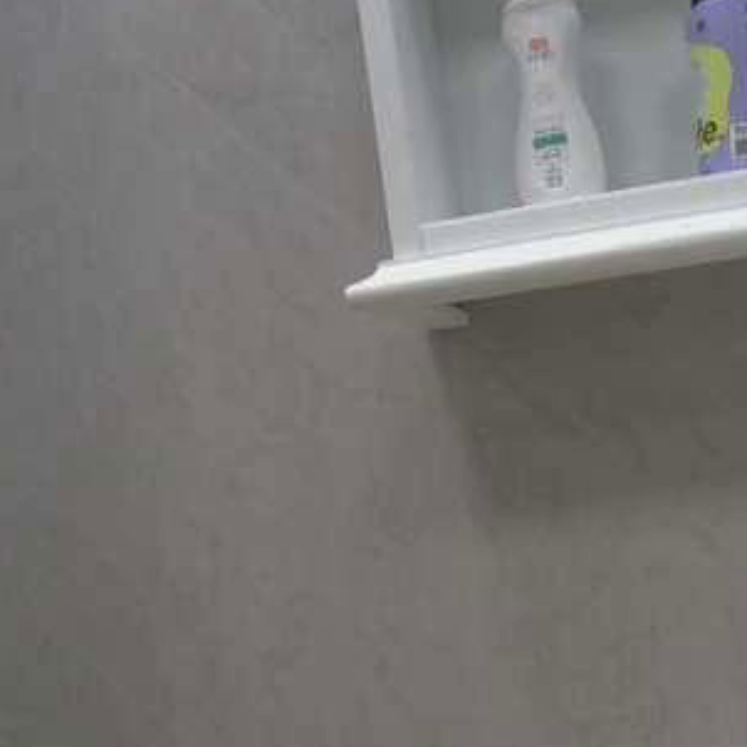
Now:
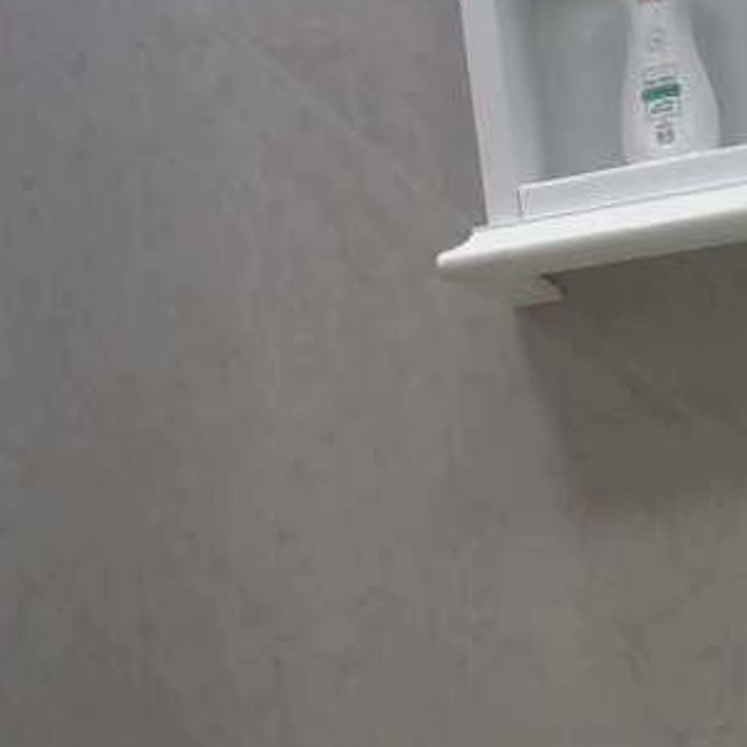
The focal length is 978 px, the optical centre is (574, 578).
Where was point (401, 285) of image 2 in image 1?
[323, 311]
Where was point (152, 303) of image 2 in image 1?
[89, 324]
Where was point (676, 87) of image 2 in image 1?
[563, 137]
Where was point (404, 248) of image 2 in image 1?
[325, 277]
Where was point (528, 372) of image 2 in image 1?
[440, 391]
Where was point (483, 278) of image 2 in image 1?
[394, 307]
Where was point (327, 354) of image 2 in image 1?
[255, 374]
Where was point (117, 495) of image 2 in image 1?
[57, 506]
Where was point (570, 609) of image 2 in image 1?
[482, 610]
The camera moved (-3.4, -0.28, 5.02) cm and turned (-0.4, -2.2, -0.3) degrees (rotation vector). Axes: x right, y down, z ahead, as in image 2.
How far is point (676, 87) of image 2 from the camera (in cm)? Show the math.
Match in image 1: (563, 137)
Lens distortion: small
With the camera's turn undone = (563, 137) rotated by (0.4, 2.2, 0.3) degrees = (603, 129)
Disparity in x = 603 − 676 = -73 px
Pixels from centre = 603 − 574 = 29 px
Depth = (focal length × move right − pixels from centre × move ahead) / disparity = (978 × (-3.4) − 29 × 5.02) / (-73) = (-3325.2 − 145.58) / (-73) = -3470.78 / (-73) = 47.5 cm
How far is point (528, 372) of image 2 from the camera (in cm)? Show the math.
Match in image 1: (440, 391)
Lens distortion: small
With the camera's turn undone = (440, 391) rotated by (0.4, 2.2, 0.3) degrees = (479, 384)
Disparity in x = 479 − 528 = -49 px
Pixels from centre = 479 − 574 = -95 px
Depth = (focal length × move right − pixels from centre × move ahead) / disparity = (978 × (-3.4) − (-95) × 5.02) / (-49) = (-3325.2 − (-476.9)) / (-49) = -2848.3 / (-49) = 58.1 cm
